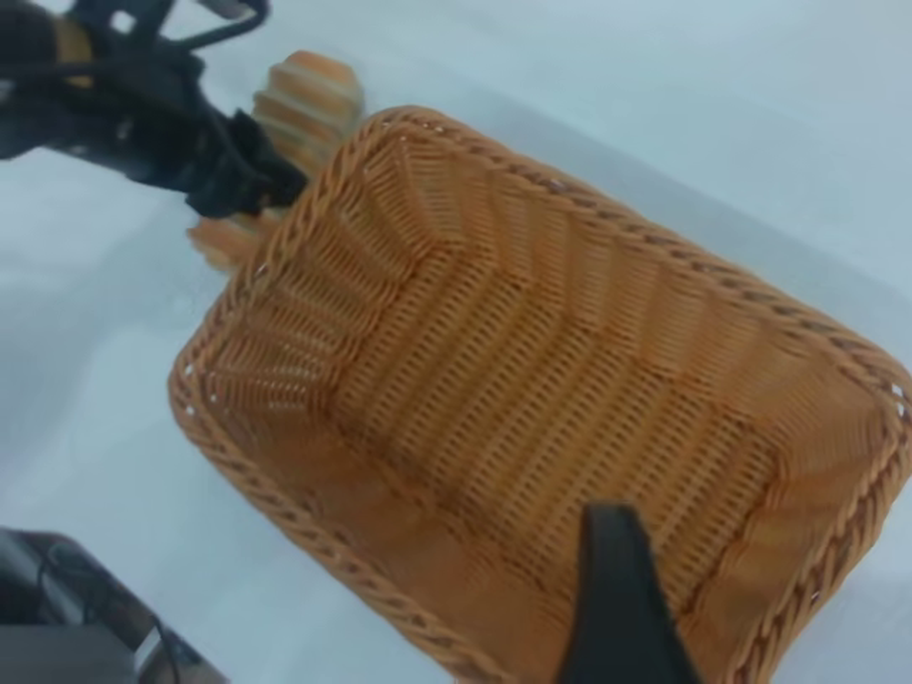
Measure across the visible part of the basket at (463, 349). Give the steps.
Real span ≈ 28.8 cm
Edge pixels: (240, 271), (825, 599)
Span in pixels = √((825 − 240)² + (599 − 271)²) = 671 px
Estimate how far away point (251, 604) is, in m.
0.471
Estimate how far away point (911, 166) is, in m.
0.444
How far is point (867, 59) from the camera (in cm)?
46.6
